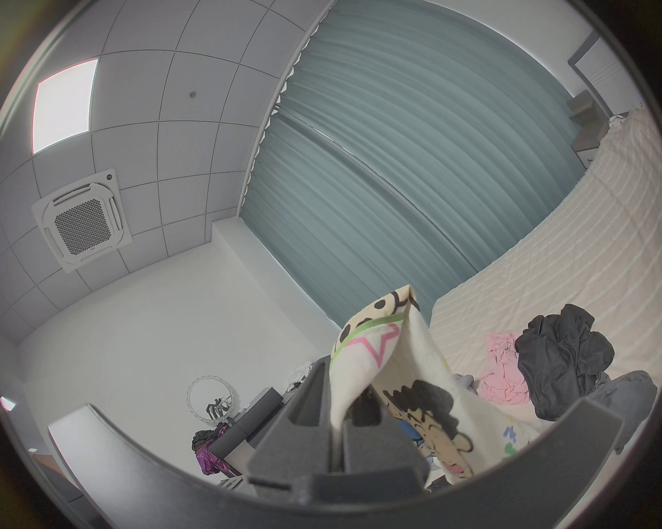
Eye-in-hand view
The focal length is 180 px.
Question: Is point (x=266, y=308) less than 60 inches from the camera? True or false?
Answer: false

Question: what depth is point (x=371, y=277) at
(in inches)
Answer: 69.9 inches

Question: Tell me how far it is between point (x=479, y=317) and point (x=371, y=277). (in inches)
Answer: 45.0 inches

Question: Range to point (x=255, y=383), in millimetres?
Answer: 1703 millimetres

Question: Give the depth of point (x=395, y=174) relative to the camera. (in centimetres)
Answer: 128.4 centimetres

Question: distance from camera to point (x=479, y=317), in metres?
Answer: 0.677 metres

